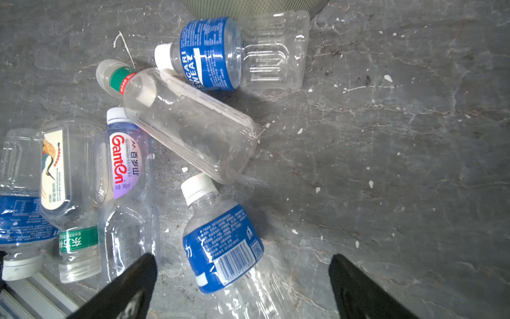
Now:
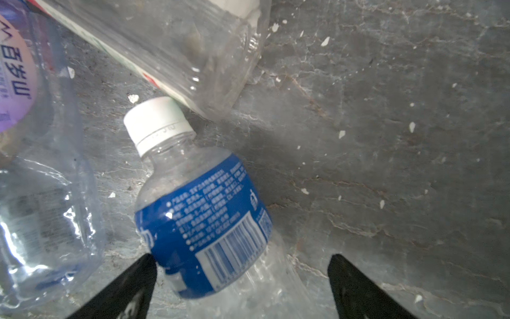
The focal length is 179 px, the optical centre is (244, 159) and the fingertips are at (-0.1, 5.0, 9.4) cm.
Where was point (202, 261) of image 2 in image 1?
[216, 265]
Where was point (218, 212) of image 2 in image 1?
[226, 237]
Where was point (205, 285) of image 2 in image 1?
[217, 281]
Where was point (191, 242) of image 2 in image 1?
[211, 253]
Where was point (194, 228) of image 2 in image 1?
[213, 245]
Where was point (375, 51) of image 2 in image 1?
[334, 135]
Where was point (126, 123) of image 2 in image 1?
[182, 188]
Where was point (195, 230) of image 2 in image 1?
[213, 247]
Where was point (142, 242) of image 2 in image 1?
[182, 265]
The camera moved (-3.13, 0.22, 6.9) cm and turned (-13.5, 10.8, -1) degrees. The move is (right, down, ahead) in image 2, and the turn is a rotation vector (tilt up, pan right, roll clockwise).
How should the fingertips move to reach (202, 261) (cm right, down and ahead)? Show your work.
In image 1: (216, 265)
Lens distortion: small, but non-square pixels can throw off triangulation
Depth by eye ≈ 7.5 cm
Right of the camera ≈ -1.7 cm
Down from the camera ≈ 4.0 cm
Offset = (right, down, depth) - fingertips = (-1.7, 4.0, 7.5) - (-0.1, 5.0, 9.4) = (-1.6, -1.0, -1.9) cm
If I closed now, would that point be between the fingertips? maybe
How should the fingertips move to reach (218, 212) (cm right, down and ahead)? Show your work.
In image 1: (226, 237)
Lens distortion: small
Without the rotation = (226, 237) rotated by (13.5, -10.8, 1) degrees = (192, 192)
Disparity in x = 192 - 218 = -26 px
Pixels from centre = 192 - 244 = -52 px
Depth = (focal length · move right - pixels from centre · move ahead) / disparity = (179 · (-3.13) - (-52) · 6.9) / (-26) = (-560.27 - (-358.8)) / (-26) = -201.47 / (-26) = 7.7 cm
Right of the camera ≈ -1.1 cm
Down from the camera ≈ 2.1 cm
Offset = (right, down, depth) - fingertips = (-1.1, 2.1, 7.7) - (-0.1, 5.0, 9.4) = (-1.0, -2.9, -1.7) cm
If I closed now, would that point be between the fingertips? no
